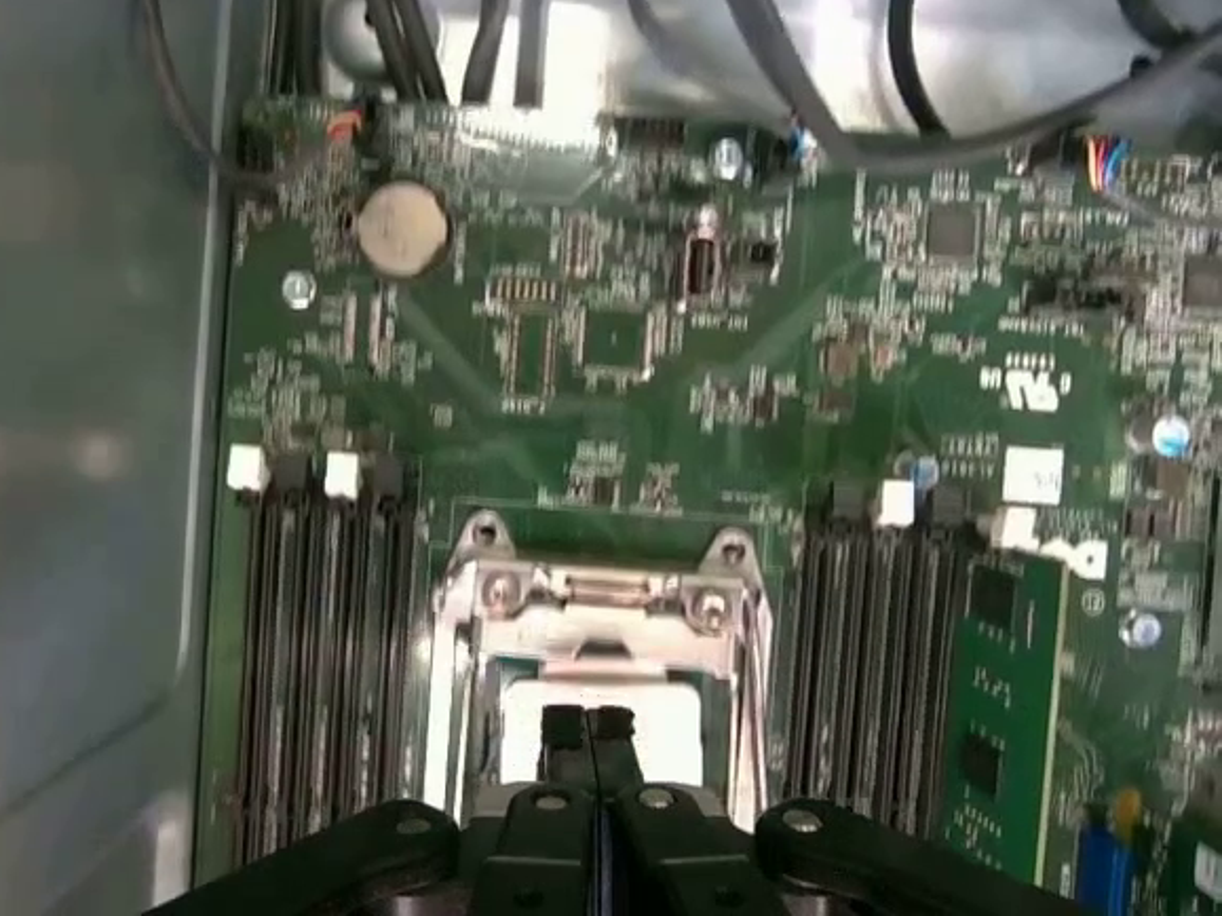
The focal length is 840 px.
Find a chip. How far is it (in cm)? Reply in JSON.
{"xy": [952, 224], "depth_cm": 18.7}
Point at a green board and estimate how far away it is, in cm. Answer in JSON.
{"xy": [864, 340], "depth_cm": 18.6}
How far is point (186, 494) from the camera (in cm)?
18.4
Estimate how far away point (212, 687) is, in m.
0.191
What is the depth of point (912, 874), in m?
0.096
